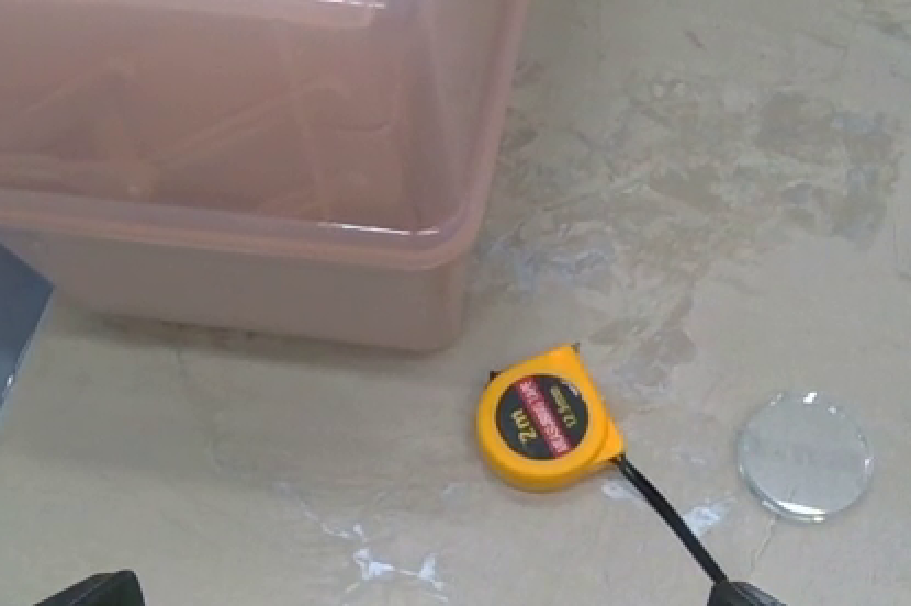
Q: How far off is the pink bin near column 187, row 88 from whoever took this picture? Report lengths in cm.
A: 28.9 cm
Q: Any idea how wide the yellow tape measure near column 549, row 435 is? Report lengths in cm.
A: 5.6 cm
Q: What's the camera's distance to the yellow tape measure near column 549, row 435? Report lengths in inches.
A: 16.2 in
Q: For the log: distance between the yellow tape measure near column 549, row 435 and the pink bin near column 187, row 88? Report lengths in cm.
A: 20.2 cm
